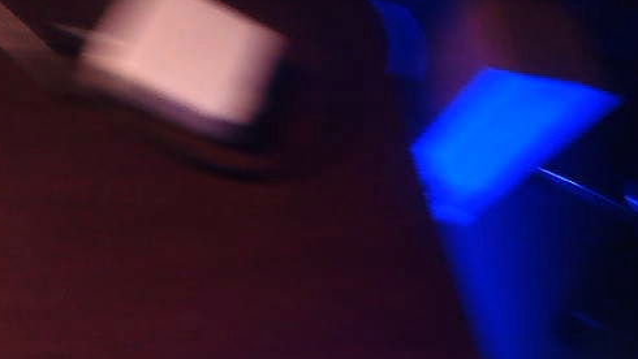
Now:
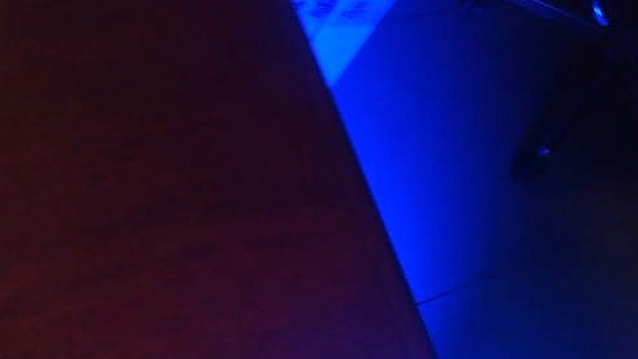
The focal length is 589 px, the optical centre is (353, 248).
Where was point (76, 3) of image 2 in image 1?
[300, 197]
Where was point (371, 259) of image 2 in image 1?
out of view
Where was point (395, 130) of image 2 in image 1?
hidden
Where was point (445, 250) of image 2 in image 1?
out of view
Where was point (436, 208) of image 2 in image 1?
out of view
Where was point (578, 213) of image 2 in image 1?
out of view
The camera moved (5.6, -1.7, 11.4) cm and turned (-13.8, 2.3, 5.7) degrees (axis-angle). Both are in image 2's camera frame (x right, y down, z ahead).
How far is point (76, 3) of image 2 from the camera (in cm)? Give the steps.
Same point in image 1: (300, 197)
Lens distortion: small
With the camera's turn undone = (300, 197) rotated by (13.8, -2.3, -5.7) degrees = (260, 55)
Disparity in x = 260 − 76 = 184 px
Pixels from centre = 260 − 353 = -93 px
Depth = (focal length × move right − pixels from centre × move ahead) / disparity = (589 × 5.6 − (-93) × 11.4) / 184 = (3298.4 − (-1060.2)) / 184 = 4358.6 / 184 = 23.7 cm
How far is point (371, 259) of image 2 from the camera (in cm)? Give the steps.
Same point in image 1: out of view, so can't triangulate
Depth ≈ 26.7 cm
